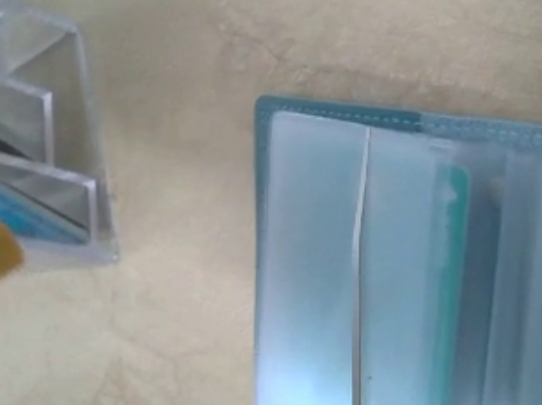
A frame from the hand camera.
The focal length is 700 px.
Measured from the camera, point (118, 20) is 264 mm away.
Between point (199, 277) and point (486, 137), the one more in the foreground is point (486, 137).
The Euclidean distance from point (199, 277) to point (486, 137) measures 126 mm.
Point (178, 132) and point (219, 381) are 86 mm apart.
From the viewpoint of this photo, point (178, 132) is 242 mm away.
Straight-line distance, point (114, 151) to point (157, 320): 67 mm.
